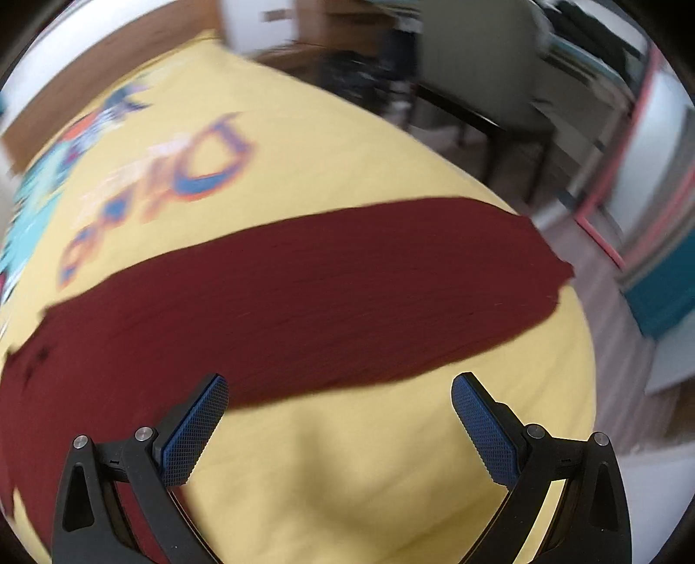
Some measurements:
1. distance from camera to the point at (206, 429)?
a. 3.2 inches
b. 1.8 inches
a
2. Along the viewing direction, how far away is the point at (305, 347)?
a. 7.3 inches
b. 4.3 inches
a
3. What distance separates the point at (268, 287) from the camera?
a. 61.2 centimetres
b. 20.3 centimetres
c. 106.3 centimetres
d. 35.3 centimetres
b
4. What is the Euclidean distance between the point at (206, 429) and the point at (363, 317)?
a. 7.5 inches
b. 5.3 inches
b
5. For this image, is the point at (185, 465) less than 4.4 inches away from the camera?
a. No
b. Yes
b
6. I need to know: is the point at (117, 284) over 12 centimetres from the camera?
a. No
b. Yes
b
